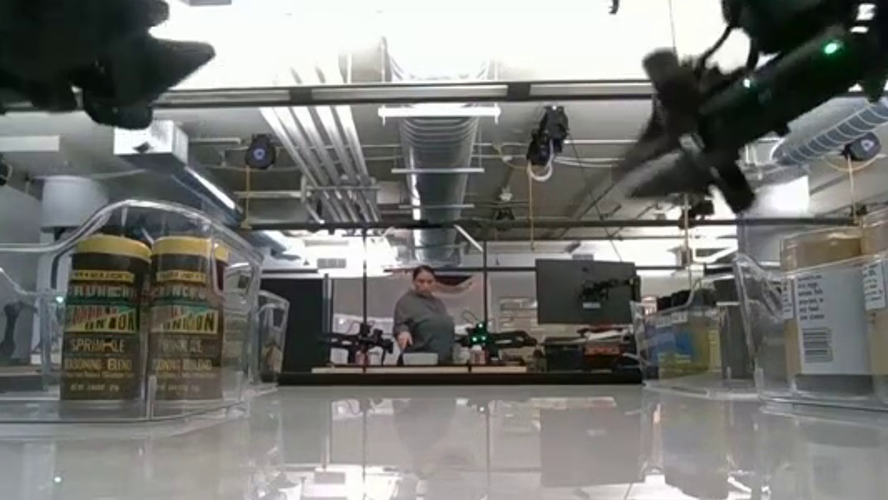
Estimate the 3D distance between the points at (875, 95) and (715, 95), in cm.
11.5
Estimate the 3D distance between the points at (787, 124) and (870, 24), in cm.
9.0
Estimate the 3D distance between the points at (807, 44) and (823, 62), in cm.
2.3
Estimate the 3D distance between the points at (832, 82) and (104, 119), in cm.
56.0
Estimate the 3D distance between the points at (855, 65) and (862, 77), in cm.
1.4
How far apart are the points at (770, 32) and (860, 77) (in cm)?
7.9
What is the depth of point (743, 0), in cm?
48.4
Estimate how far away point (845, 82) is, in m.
0.445
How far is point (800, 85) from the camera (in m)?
0.451
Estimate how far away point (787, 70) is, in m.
0.455
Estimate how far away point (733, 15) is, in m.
0.501
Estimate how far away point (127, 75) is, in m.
0.339
